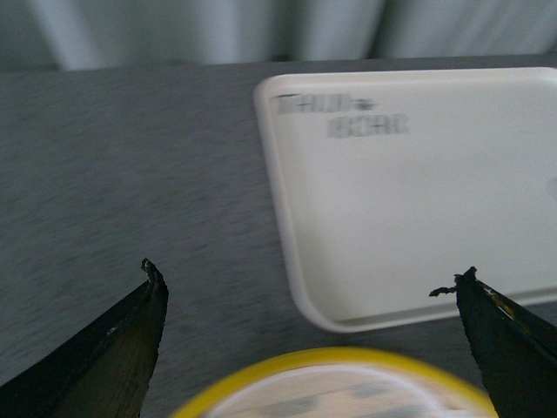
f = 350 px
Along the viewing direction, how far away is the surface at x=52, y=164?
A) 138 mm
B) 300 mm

B) 300 mm

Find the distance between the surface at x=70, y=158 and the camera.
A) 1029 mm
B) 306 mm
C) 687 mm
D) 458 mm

B) 306 mm

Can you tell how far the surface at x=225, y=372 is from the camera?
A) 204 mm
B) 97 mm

A) 204 mm

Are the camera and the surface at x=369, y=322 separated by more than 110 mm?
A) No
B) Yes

B) Yes

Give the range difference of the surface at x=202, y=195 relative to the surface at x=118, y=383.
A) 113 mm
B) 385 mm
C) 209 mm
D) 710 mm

C) 209 mm

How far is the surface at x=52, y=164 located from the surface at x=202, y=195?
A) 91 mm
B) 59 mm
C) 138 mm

C) 138 mm

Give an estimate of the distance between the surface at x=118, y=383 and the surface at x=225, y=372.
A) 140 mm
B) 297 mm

A) 140 mm

